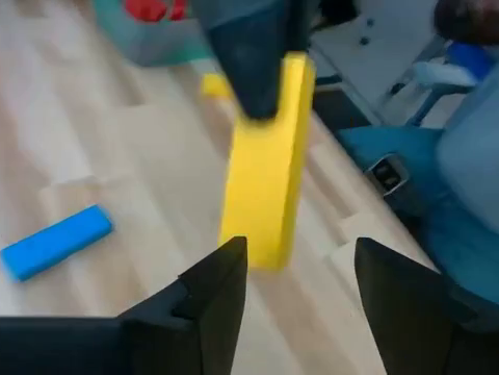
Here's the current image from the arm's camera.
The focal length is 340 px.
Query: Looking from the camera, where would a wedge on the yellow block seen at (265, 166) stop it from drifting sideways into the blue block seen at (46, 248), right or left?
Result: Left.
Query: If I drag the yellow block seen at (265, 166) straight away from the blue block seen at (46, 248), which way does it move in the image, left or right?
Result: Right.
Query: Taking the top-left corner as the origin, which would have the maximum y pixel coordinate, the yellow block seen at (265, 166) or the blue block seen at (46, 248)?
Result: The blue block.
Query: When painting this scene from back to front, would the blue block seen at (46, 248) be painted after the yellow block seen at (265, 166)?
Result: No.
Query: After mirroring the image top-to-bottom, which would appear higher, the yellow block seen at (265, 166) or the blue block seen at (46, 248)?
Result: The blue block.
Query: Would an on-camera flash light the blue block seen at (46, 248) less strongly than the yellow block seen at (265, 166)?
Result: Yes.
